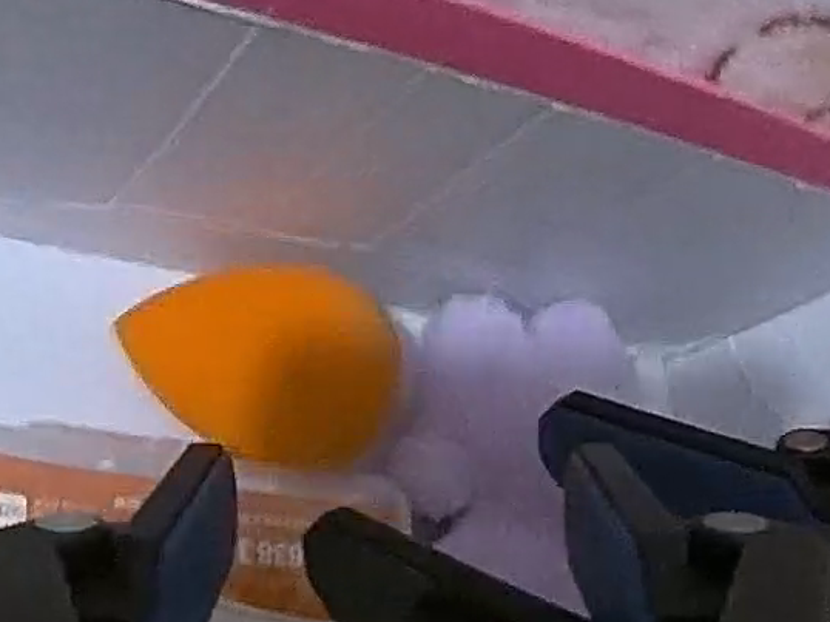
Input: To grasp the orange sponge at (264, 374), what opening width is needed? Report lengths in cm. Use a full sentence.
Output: From the image, the width of the orange sponge at (264, 374) is estimated at 5 cm.
